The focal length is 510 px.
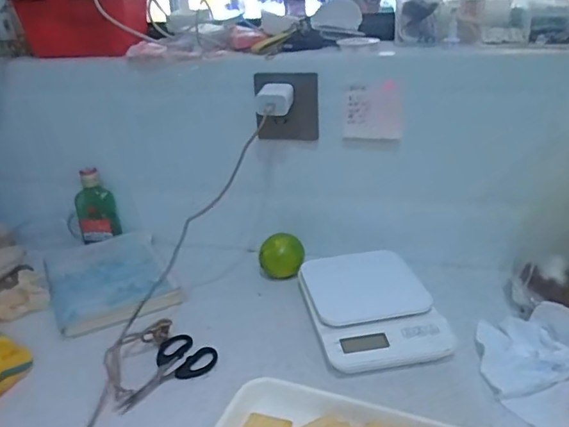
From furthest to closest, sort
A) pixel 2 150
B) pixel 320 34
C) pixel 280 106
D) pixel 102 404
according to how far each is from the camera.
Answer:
pixel 2 150 → pixel 320 34 → pixel 280 106 → pixel 102 404

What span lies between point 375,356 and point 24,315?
1.484ft

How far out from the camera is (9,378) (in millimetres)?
553

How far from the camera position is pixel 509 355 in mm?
553

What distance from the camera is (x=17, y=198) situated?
859mm

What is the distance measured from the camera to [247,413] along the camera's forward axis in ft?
1.640

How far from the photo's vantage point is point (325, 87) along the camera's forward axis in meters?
0.663

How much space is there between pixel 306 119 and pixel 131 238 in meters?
0.337

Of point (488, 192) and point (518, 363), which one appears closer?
point (518, 363)

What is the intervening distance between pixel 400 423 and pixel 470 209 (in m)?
0.370

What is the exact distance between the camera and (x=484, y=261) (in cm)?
71.9

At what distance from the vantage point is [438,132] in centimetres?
73.7

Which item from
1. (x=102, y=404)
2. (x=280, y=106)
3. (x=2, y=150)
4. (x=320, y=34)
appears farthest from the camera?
(x=2, y=150)

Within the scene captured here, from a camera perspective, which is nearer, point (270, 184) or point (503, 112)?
point (503, 112)

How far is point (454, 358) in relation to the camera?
0.568 meters

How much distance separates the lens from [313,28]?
72.3 cm

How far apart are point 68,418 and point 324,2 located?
2.022ft

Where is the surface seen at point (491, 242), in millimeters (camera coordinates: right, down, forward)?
(291, 41, 717)

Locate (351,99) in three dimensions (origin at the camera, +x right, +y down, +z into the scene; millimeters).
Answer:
(88, -149, 669)

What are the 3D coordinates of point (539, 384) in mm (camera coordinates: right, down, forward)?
(257, 172, 515)

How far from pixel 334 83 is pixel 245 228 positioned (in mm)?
270

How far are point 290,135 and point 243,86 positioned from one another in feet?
0.300
